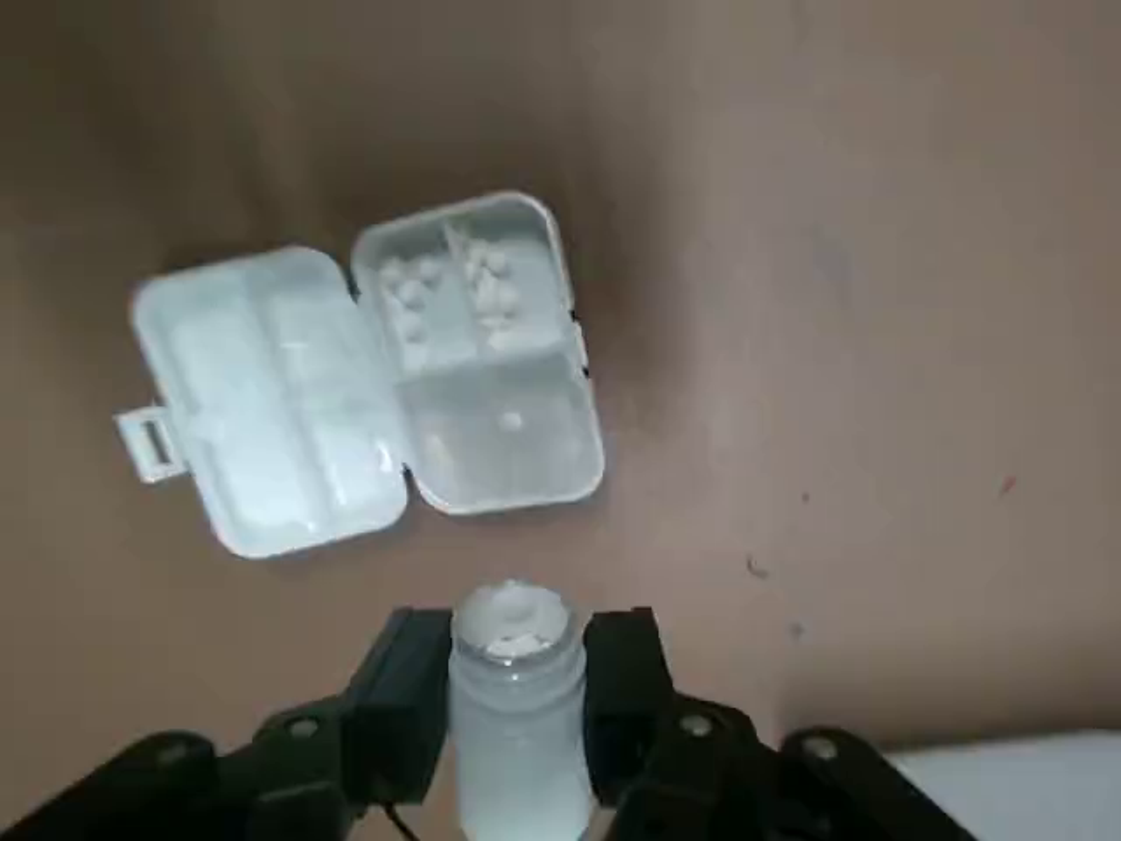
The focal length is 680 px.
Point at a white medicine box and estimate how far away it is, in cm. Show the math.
Pixel: (305, 393)
Opposite edges: (118, 424), (583, 338)
Apparent span = √((583 - 118)² + (424 - 338)²) = 473 px
True span ≈ 16.5 cm
Depth = focal length × true span / apparent span = 680 × 16.5 / 473 = 23.7 cm
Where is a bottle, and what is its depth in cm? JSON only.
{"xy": [515, 666], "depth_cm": 12.0}
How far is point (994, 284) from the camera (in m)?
0.243
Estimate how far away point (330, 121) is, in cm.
24.0
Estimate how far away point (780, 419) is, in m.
0.263
